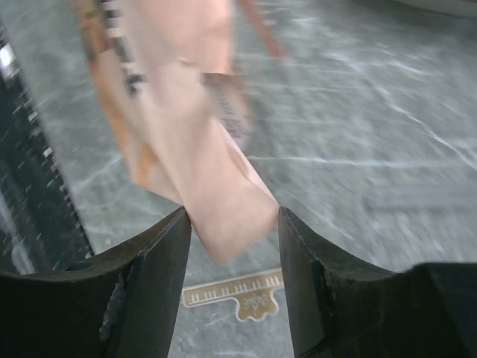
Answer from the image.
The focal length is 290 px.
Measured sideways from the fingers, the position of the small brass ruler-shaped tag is 0.014 meters right.
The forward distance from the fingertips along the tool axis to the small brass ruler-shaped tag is 0.028 meters.
